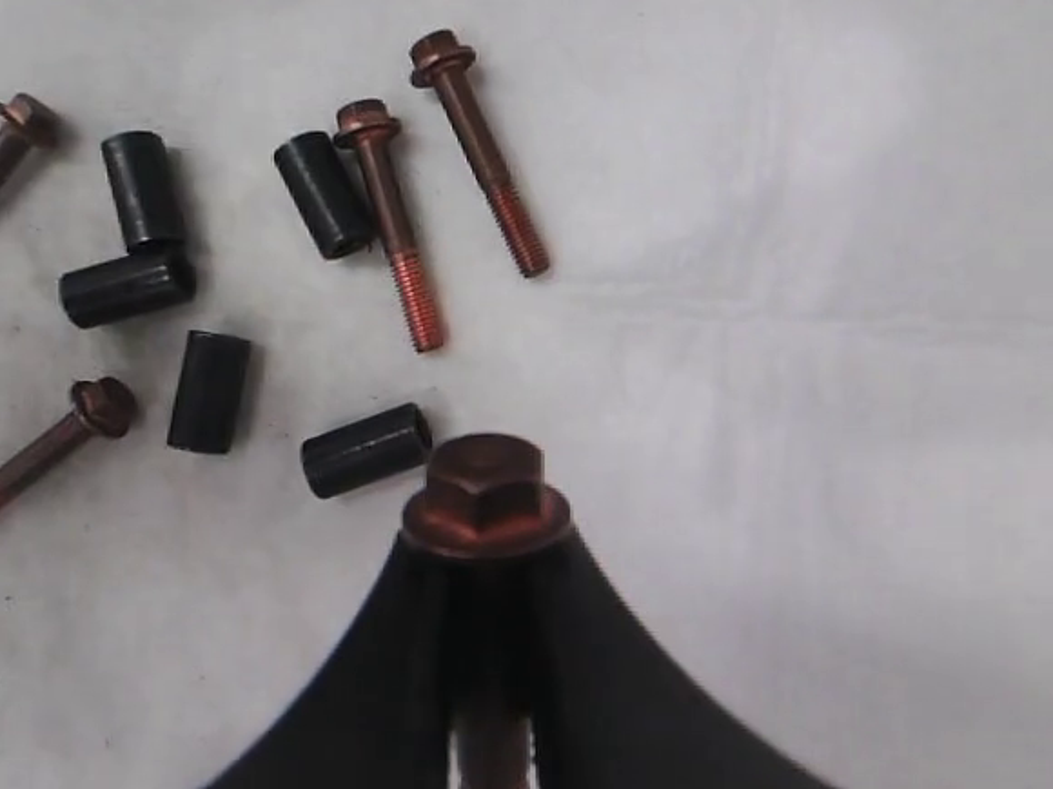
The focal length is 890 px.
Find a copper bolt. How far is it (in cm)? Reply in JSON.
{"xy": [369, 131], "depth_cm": 25.5}
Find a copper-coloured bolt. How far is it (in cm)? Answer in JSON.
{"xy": [102, 403], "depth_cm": 26.0}
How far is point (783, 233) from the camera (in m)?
0.25
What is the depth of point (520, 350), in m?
0.26
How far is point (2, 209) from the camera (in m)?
0.28
